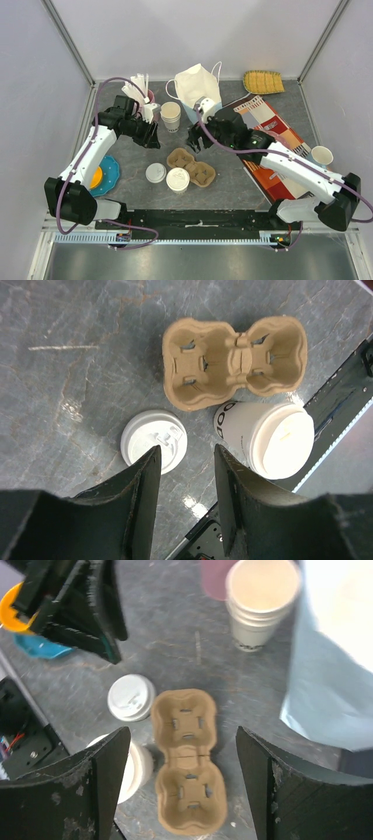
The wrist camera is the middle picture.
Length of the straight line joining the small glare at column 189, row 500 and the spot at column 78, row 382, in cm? Close to 23.5 centimetres.
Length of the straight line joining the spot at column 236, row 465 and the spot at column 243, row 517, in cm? Close to 3.8 centimetres.
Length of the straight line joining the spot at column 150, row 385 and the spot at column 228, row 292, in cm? Close to 16.6 centimetres.
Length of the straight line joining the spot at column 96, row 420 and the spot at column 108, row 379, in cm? Close to 5.2 centimetres.
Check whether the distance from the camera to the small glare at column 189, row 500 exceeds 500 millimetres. No
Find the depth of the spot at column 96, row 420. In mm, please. Looks like 282 millimetres.
